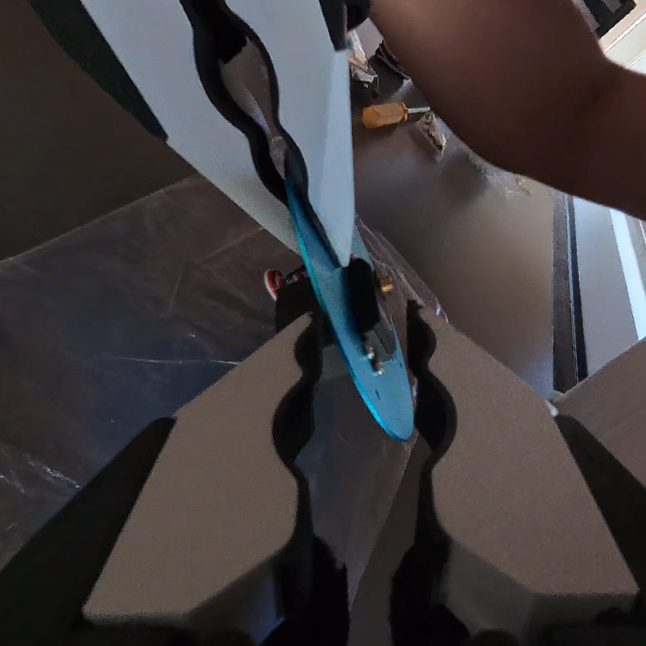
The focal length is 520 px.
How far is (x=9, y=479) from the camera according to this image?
15.5cm

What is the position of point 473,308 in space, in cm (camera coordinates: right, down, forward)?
(12.0, -0.9, 39.4)

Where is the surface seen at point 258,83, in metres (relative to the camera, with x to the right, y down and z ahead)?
(-0.037, -0.152, 0.355)

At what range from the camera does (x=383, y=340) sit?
0.19m

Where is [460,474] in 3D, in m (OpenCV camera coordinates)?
(0.023, 0.024, 0.079)

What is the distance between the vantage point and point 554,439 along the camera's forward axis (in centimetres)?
8.4

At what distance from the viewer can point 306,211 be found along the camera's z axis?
0.569ft

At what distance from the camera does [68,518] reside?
0.08m

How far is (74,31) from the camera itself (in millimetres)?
163

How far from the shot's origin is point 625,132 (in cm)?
32.7

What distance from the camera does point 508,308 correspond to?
437 mm

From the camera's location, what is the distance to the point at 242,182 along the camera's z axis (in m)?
0.17
